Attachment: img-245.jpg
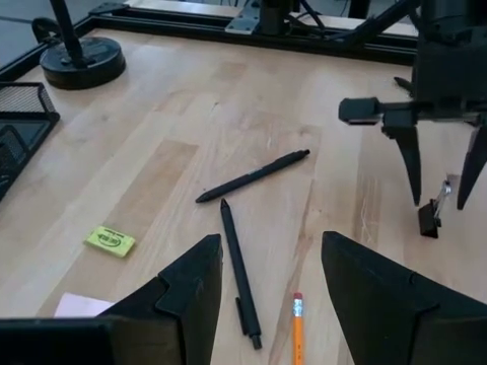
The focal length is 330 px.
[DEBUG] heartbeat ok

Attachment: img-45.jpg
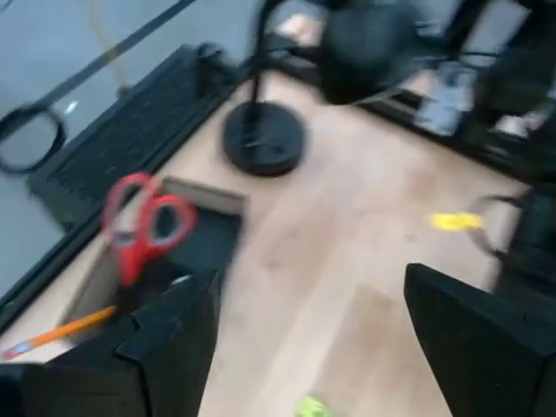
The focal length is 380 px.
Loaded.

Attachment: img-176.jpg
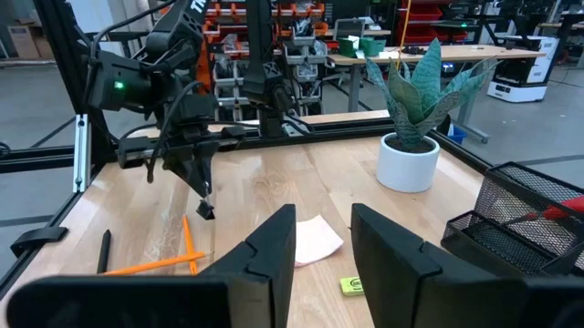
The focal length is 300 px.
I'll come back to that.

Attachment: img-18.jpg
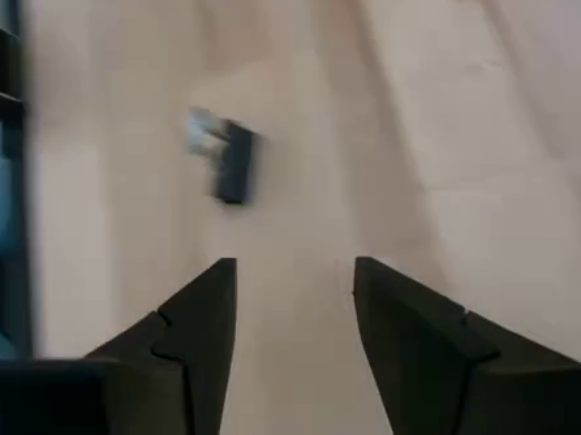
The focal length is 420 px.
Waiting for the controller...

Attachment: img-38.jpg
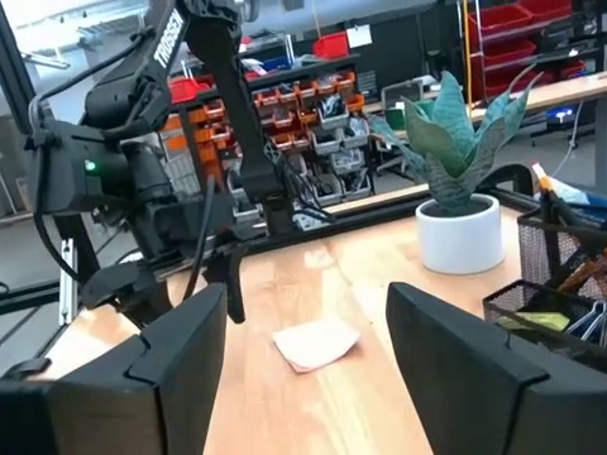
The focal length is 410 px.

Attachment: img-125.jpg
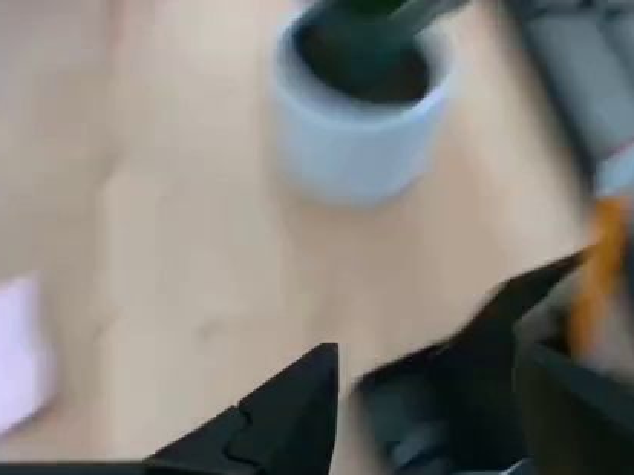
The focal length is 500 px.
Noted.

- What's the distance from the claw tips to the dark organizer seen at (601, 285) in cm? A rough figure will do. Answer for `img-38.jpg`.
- 34 cm
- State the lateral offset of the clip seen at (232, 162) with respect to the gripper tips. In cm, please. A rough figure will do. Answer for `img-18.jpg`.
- 2 cm to the left
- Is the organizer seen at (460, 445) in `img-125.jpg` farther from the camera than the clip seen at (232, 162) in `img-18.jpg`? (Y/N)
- Y
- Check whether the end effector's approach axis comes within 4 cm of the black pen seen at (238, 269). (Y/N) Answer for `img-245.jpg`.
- N
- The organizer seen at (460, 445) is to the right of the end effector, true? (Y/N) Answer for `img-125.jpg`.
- Y
